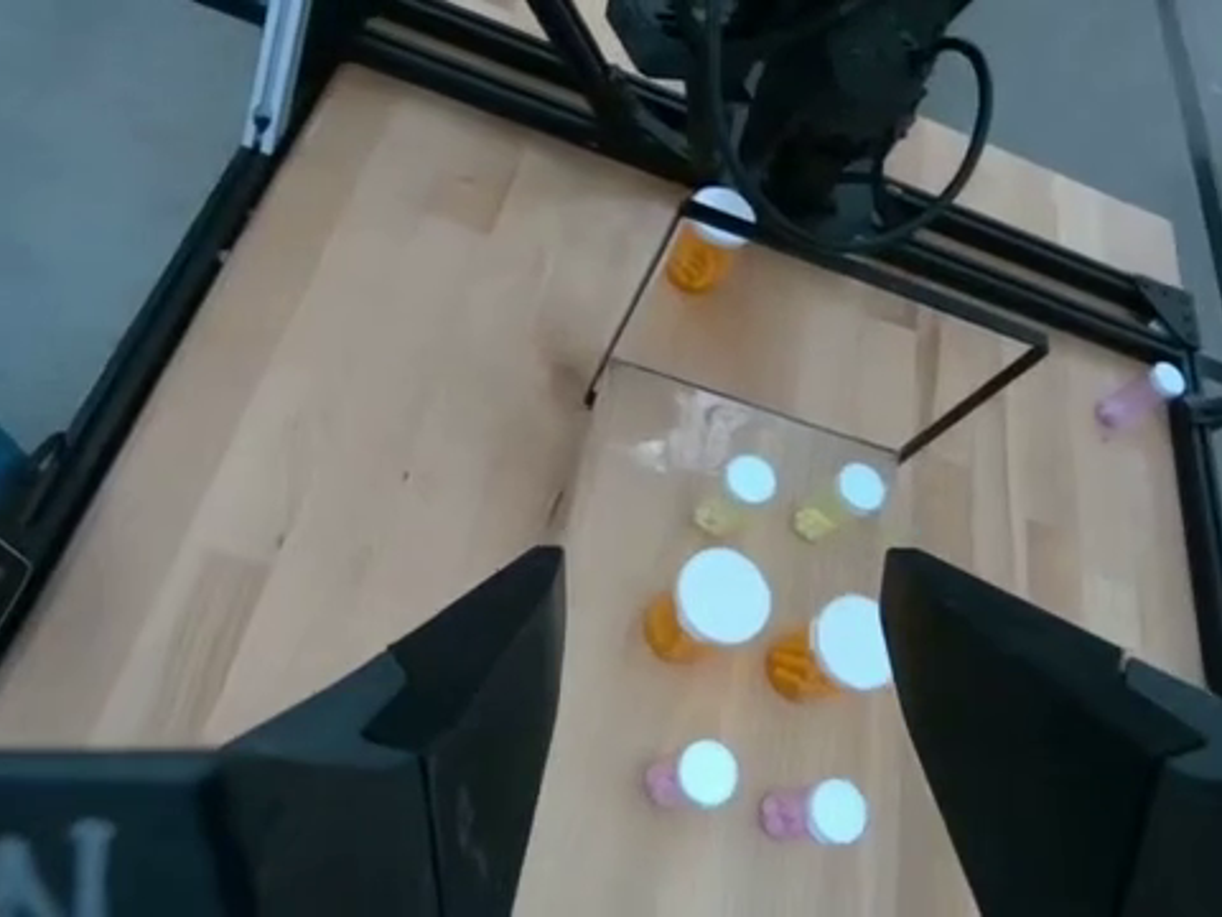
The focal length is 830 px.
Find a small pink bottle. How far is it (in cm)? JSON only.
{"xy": [1154, 390], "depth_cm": 62.1}
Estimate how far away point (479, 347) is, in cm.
52.8
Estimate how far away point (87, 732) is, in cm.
38.1
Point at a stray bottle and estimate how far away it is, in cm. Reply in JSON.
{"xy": [711, 612], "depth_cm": 37.4}
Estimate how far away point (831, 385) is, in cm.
59.9
